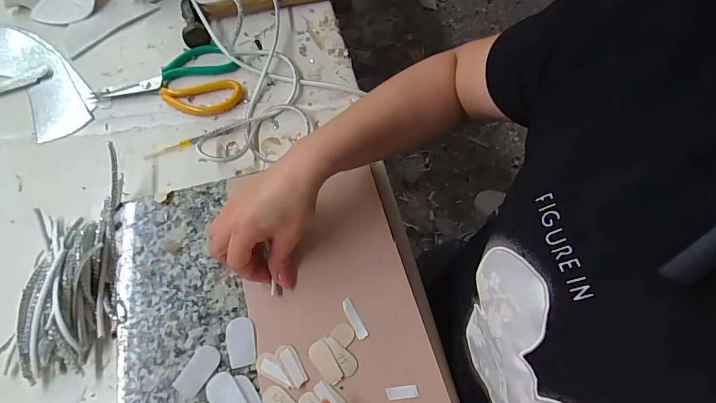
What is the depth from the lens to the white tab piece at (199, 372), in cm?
35.0
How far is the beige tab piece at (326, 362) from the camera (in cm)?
35.1
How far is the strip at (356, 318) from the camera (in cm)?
36.9
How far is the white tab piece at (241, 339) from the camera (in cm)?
36.1
